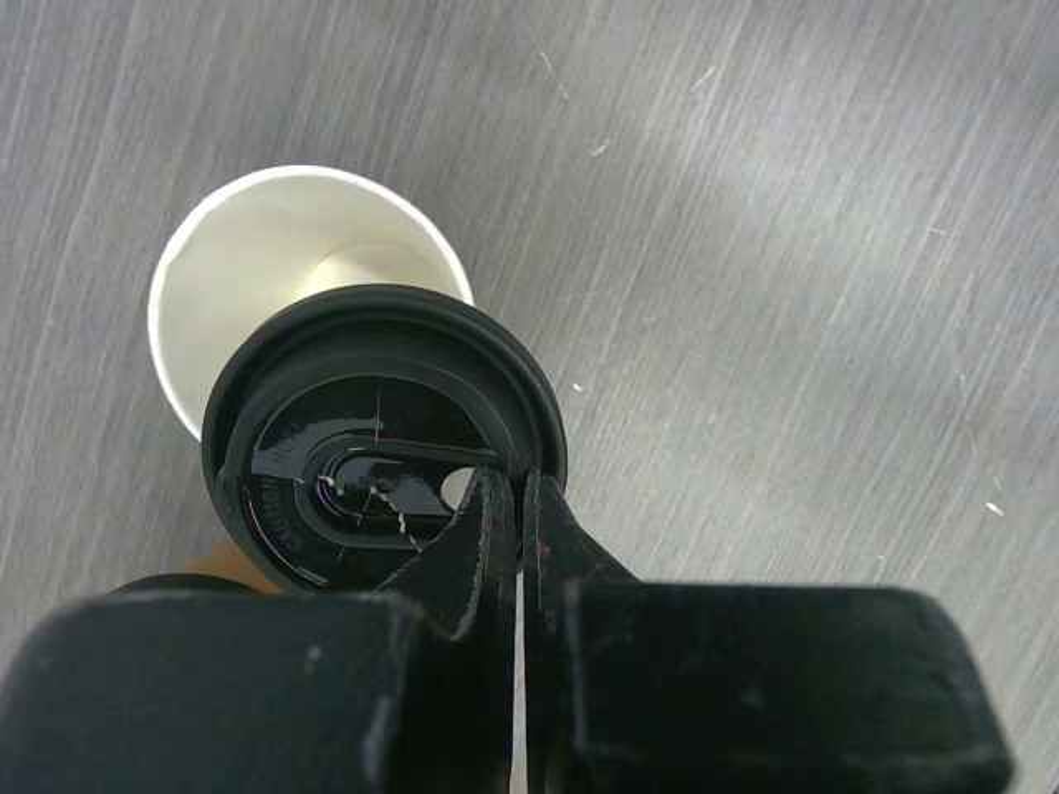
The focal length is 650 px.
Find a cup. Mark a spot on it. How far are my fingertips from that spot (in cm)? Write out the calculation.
Where the fingertips would meet: pixel (516, 480), depth ≈ 14.9 cm
Cup: pixel (225, 293), depth ≈ 18.6 cm
Forward = object depth - fingertip depth = 18.6 - 14.9 = 3.7 cm
Right of the fingertips ≈ -8.4 cm
Down from the fingertips ≈ -4.9 cm
Total distance = √(forward² + right² + down²) = √(3.7² + (-8.4)² + (-4.9)²) = 10.4 cm
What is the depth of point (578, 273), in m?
0.264
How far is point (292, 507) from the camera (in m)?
0.149
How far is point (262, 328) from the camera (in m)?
0.147
